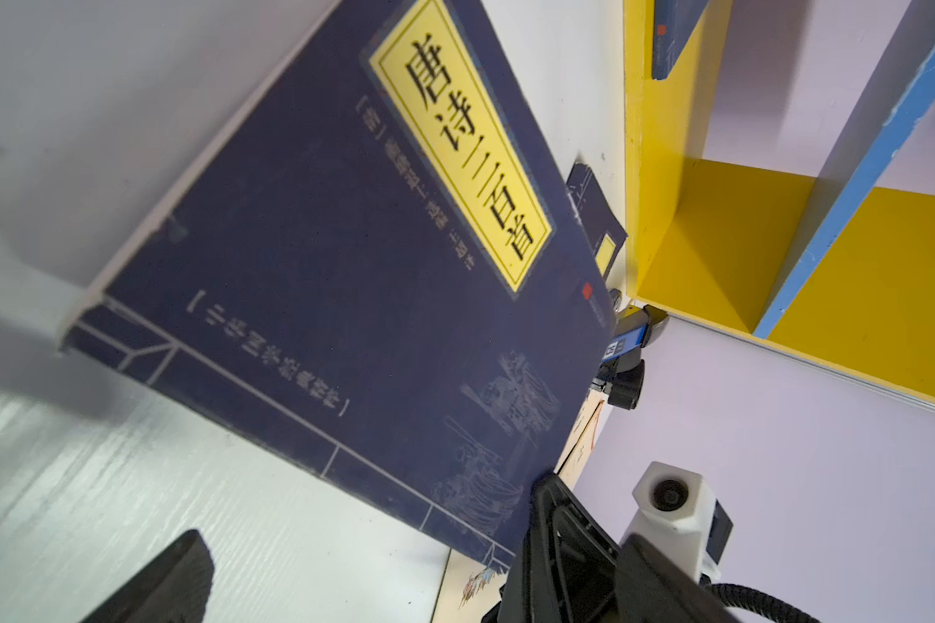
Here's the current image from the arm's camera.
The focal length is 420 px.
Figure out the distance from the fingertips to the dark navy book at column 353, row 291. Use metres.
0.058 m.
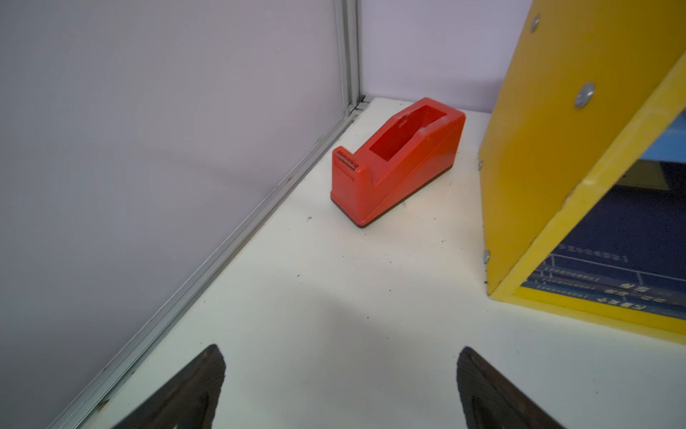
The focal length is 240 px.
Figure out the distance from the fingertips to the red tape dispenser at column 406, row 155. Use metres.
0.202 m.
